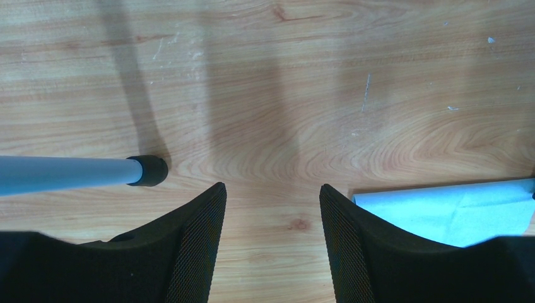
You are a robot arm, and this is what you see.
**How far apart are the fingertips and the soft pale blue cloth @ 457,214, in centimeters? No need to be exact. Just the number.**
15

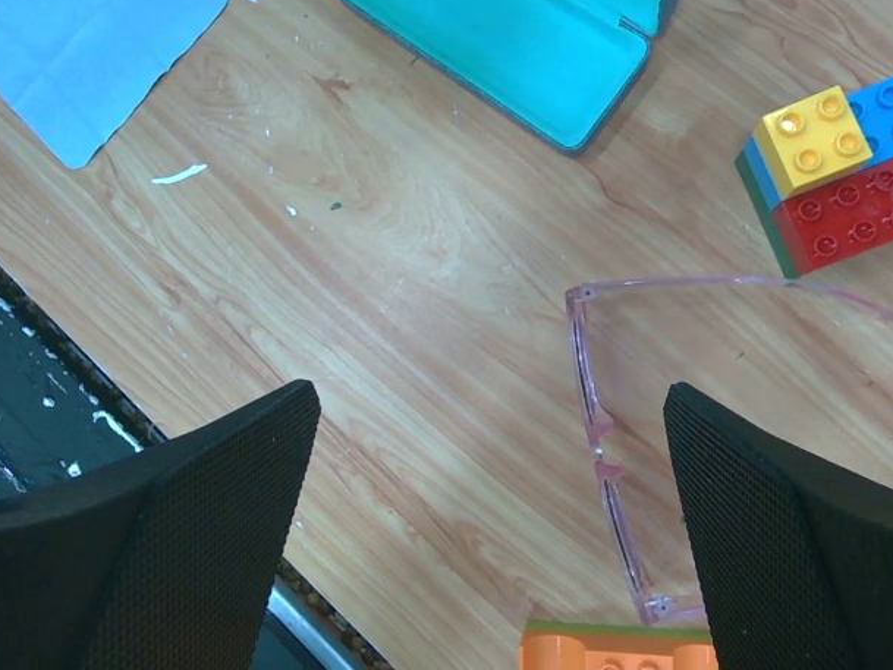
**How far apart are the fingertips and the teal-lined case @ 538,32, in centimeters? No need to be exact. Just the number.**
24

